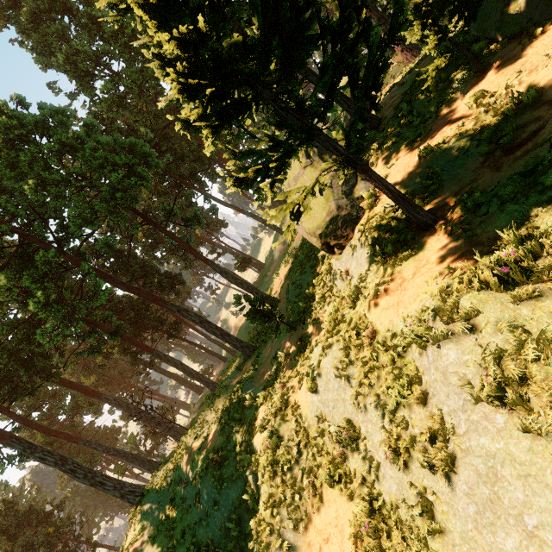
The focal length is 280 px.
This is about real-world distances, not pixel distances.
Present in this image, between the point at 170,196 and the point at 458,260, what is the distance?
3522 centimetres

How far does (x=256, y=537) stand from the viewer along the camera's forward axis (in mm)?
7977

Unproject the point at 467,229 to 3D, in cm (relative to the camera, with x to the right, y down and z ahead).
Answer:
(409, -98, 588)

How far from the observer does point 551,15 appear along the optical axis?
6863 millimetres

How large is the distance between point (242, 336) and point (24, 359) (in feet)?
77.4

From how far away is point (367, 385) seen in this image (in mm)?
6355

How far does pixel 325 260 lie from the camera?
13.5 meters

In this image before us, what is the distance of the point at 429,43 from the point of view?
24.7ft

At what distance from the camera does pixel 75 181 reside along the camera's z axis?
1711cm

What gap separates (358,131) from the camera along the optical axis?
18.7 ft

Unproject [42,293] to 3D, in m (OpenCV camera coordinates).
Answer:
(-12.17, 0.92, 14.40)

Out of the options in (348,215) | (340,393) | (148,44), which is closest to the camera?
(340,393)

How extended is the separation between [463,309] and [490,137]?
5.18m

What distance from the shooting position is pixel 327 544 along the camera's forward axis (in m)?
6.72

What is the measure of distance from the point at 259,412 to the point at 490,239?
10415 mm

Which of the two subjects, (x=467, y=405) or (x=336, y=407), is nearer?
(x=467, y=405)

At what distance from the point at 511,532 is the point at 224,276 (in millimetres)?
19190

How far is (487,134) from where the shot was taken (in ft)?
22.0

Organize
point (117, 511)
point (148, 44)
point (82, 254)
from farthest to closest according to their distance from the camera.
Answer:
point (117, 511) → point (82, 254) → point (148, 44)

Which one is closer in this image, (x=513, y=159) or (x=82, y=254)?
(x=513, y=159)

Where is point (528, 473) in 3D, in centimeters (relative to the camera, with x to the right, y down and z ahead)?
(275, 216, 301)

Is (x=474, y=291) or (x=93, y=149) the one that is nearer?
(x=474, y=291)

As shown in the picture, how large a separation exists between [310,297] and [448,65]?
34.5 feet
